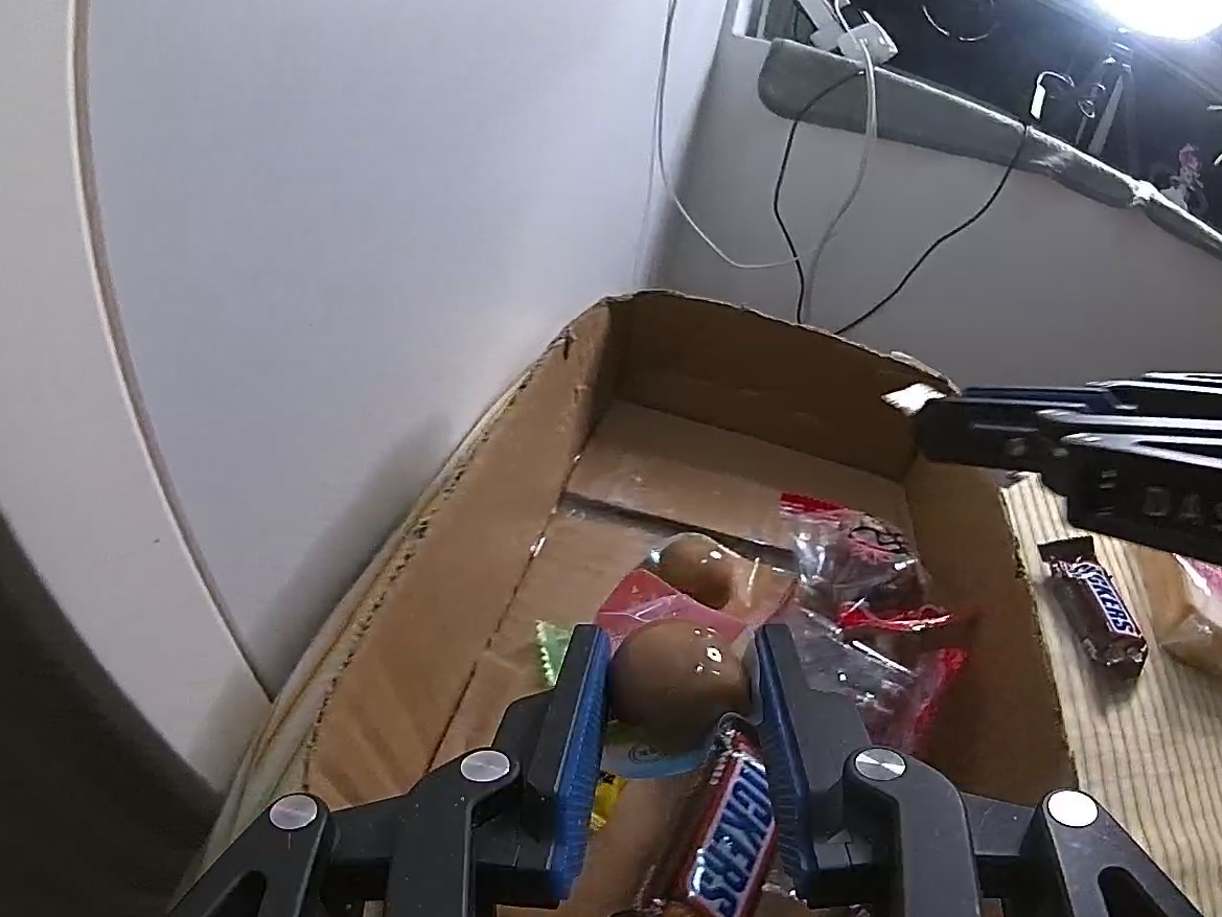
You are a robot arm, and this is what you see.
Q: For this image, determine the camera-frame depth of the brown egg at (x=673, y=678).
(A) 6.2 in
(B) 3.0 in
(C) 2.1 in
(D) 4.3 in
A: (D)
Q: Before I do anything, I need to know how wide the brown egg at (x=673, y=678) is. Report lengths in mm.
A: 23 mm
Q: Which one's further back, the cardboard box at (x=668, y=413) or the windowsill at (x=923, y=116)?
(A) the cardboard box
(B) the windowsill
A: (B)
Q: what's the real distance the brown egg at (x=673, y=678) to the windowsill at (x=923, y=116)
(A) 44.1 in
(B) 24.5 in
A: (B)
